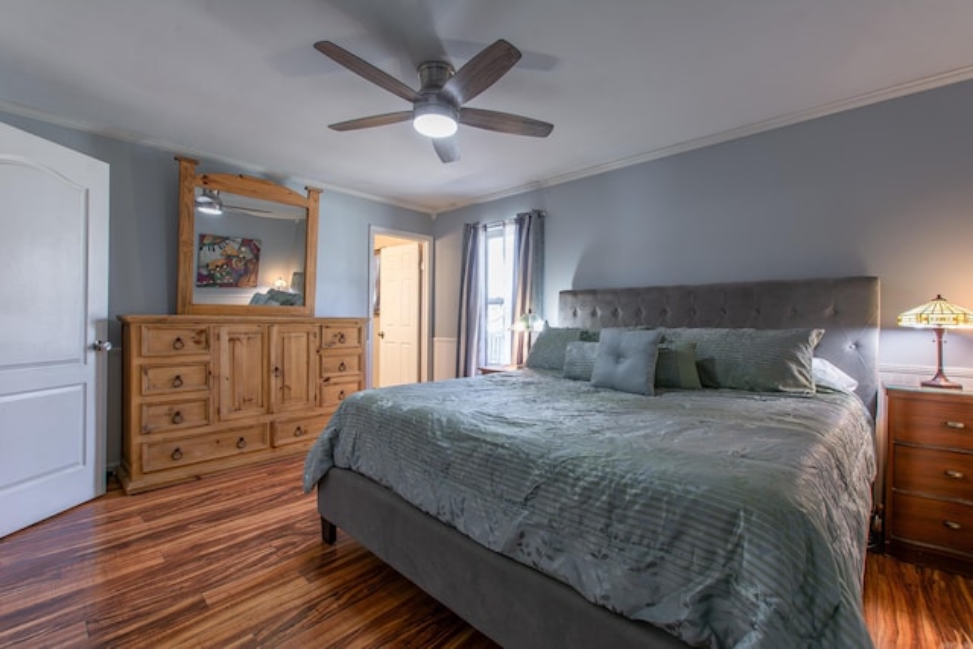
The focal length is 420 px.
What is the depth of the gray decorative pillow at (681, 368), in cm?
243.0
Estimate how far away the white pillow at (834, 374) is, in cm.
239.3
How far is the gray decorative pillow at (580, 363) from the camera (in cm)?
277.9
